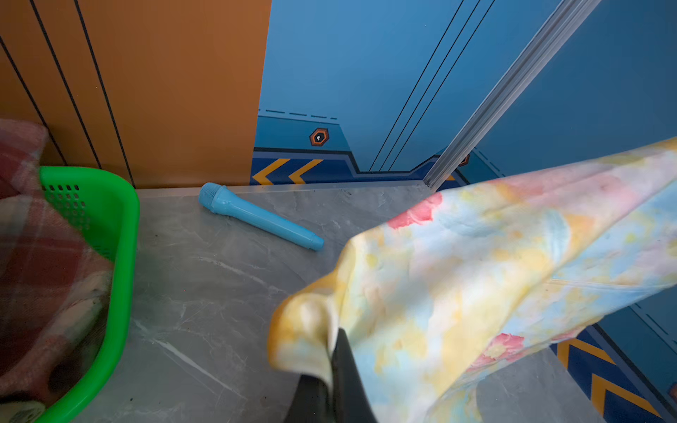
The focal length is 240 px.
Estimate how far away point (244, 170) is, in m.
0.50
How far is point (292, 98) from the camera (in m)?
0.42
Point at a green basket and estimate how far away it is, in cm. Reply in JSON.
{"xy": [109, 219], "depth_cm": 32.2}
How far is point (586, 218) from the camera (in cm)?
13.9
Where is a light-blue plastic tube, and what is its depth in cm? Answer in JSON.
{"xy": [260, 216], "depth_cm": 42.5}
